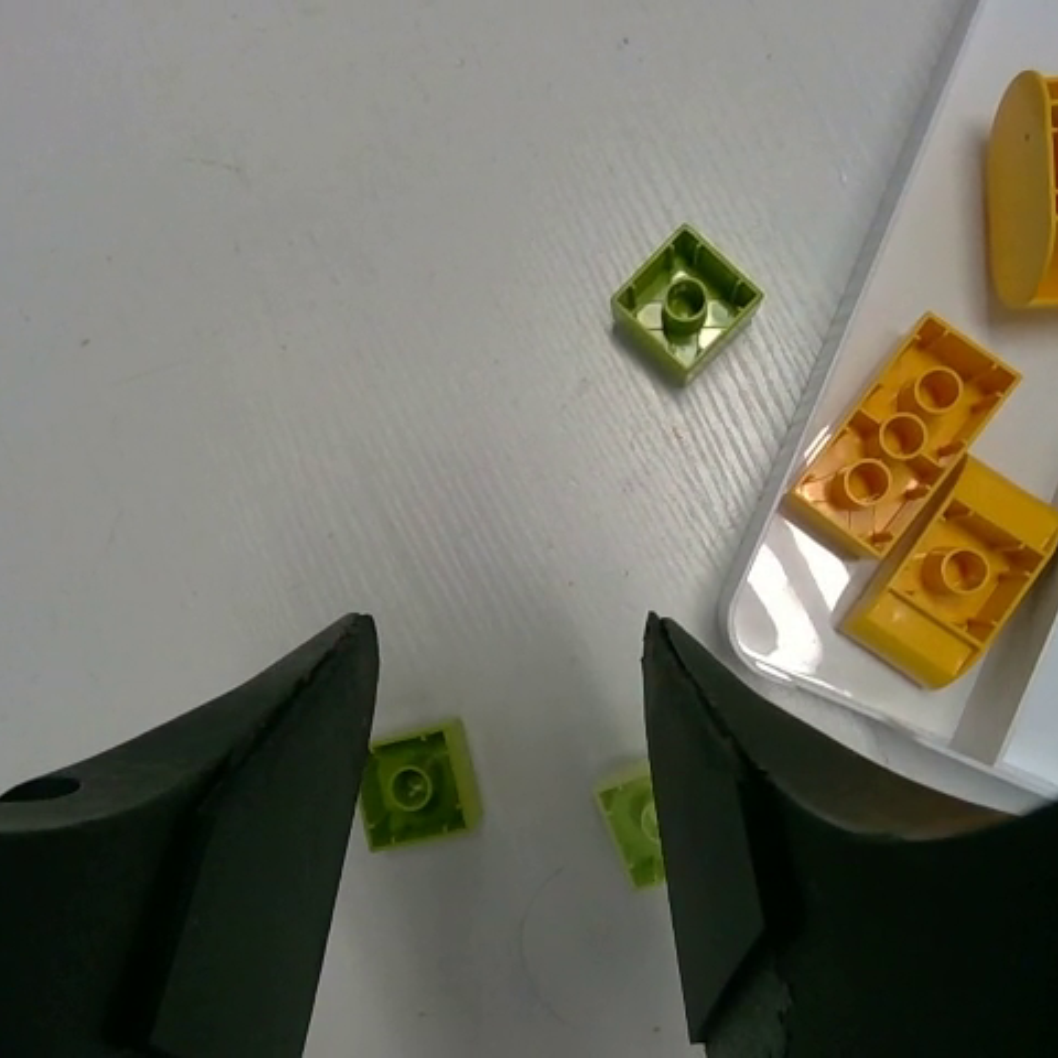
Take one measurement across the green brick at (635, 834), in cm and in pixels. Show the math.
True size ~ 3.2 cm
Opposite edges: (620, 774), (648, 885)
Size in pixels = sqrt((648 - 620)**2 + (885 - 774)**2) = 114 px
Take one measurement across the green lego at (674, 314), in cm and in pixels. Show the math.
True size ~ 3.4 cm
Opposite edges: (642, 350), (724, 261)
Size in pixels = sqrt((724 - 642)**2 + (350 - 261)**2) = 121 px
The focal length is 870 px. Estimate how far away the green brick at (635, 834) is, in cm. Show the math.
Depth = focal length * true size / size in pixels = 870 * 3.2 / 114 = 24.4 cm
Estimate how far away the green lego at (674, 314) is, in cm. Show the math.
Depth = focal length * true size / size in pixels = 870 * 3.4 / 121 = 24.4 cm
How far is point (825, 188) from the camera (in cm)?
26.7
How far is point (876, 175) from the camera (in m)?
0.265
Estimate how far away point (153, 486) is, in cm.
29.0
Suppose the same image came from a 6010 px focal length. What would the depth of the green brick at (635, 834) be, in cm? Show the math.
Depth = focal length * true size / size in pixels = 6010 * 3.2 / 114 = 168.7 cm
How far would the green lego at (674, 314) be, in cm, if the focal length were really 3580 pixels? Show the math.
Depth = focal length * true size / size in pixels = 3580 * 3.4 / 121 = 100.6 cm
